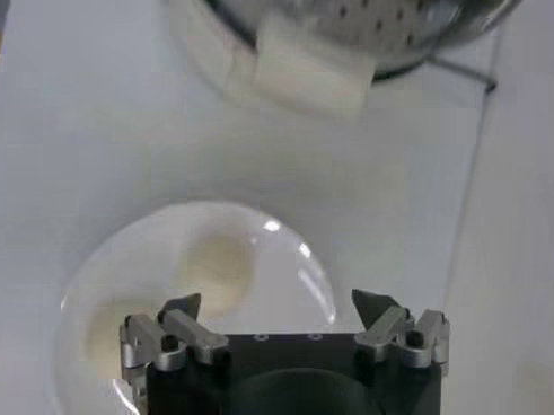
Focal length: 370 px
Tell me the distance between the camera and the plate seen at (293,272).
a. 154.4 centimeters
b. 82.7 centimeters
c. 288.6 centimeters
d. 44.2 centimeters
d
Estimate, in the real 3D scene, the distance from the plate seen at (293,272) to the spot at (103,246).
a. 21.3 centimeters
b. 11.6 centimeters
a
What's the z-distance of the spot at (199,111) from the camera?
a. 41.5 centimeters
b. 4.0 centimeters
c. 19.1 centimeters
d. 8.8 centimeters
a
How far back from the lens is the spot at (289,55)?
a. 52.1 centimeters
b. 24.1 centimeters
b
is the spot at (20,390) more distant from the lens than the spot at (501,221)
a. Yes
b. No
b
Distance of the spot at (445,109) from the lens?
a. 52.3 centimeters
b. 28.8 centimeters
a
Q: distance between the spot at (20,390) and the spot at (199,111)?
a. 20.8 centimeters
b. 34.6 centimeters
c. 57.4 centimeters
b
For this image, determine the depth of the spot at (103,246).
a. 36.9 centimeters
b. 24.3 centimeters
a
